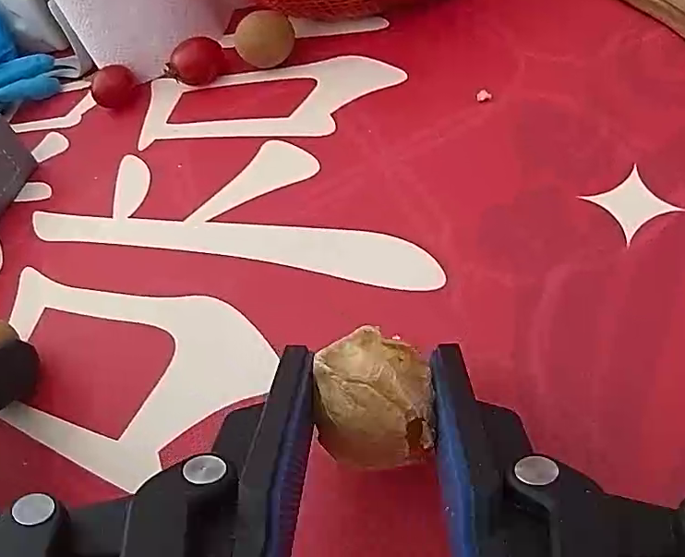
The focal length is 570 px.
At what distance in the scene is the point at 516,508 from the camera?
0.076 m

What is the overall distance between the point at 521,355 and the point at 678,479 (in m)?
0.049

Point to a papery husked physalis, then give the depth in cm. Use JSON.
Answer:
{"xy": [372, 402], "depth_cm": 10.4}

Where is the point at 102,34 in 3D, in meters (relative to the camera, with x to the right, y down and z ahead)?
(-0.117, -0.113, 0.237)

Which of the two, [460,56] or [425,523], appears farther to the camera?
[460,56]

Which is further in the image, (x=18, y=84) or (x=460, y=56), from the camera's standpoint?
(x=18, y=84)

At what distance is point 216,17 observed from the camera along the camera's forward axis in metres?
0.257

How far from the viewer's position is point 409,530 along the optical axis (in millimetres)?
118

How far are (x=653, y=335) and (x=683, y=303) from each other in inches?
0.49

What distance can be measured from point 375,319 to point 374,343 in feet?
0.127

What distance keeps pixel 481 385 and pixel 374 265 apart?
4.8cm

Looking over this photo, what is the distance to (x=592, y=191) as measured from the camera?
15.0 cm

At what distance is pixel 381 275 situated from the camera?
0.157 metres

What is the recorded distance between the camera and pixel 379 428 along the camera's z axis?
0.104 m

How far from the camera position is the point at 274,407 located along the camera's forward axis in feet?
0.320

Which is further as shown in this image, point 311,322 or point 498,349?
point 311,322

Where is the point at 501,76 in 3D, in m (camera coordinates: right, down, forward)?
(0.056, -0.071, 0.186)

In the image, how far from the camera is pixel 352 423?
0.105 meters
